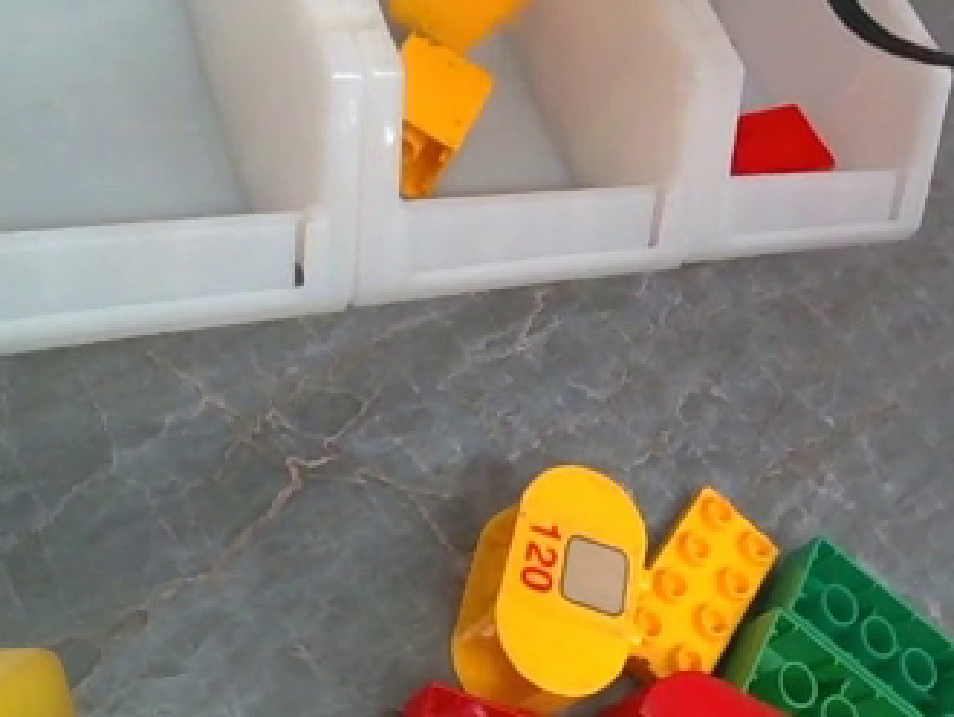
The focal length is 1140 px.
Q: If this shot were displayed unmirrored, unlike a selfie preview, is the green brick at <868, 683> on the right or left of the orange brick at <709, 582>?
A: Right.
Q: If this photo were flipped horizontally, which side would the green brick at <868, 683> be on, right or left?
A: Left.
